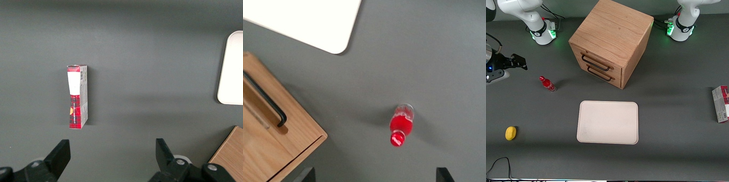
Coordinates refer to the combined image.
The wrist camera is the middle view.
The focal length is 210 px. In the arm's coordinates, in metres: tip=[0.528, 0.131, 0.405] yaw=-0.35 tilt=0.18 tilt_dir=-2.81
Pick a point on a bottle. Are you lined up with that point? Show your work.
Bottle: at (401, 125)
Spot straight below the gripper: (404, 83)
Gap right in the picture: about 0.000 m
Gap up in the picture: about -0.070 m
Picture right, in the arm's axes = (cos(yaw), sin(yaw)) = (cos(-0.35), sin(-0.35)) = (0.939, -0.343)
Picture up, in the arm's axes = (-sin(yaw), cos(yaw)) = (0.343, 0.939)
Move = gap right * picture right + gap up * picture up = 0.000 * (0.939, -0.343) + (-0.070) * (0.343, 0.939) = (-0.024, -0.066) m
New position = tip + move = (0.528, 0.131) + (-0.024, -0.066) = (0.504, 0.065) m
Length of the move = sqrt((-0.024)^2 + (-0.066)^2) = 0.070 m
Lined up (within 0.02 m)? 0.070 >= 0.02, so no
